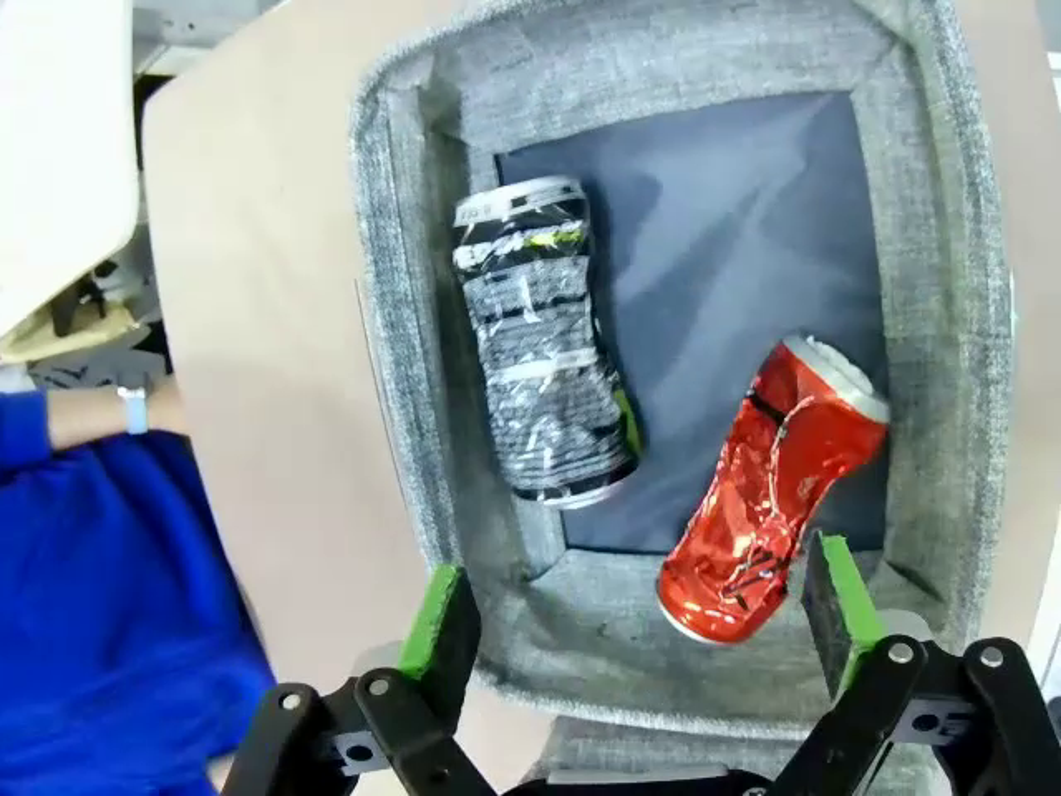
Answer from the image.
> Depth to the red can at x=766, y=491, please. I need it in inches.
8.5 in
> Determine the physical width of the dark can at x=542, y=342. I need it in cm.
5.2 cm
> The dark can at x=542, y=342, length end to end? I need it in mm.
134 mm
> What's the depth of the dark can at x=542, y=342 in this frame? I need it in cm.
24.1 cm
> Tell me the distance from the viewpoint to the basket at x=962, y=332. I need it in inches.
6.2 in
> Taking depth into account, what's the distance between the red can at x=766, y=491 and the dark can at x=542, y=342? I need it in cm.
10.6 cm
